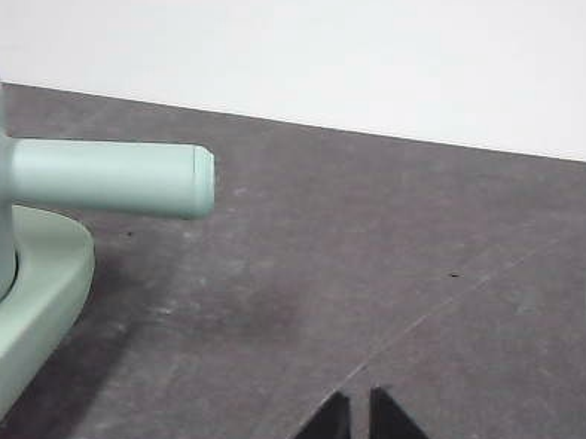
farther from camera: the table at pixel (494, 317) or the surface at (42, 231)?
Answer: table at pixel (494, 317)
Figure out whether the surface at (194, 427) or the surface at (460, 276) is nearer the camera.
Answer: surface at (194, 427)
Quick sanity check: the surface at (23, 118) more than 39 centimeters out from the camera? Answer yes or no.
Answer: Yes
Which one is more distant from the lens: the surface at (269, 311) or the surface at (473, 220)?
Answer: surface at (473, 220)
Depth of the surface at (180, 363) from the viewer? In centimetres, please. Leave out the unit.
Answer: 35.3
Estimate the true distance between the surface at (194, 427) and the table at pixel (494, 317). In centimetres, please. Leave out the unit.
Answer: 20.5
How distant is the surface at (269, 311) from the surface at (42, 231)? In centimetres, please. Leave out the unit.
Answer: 13.3
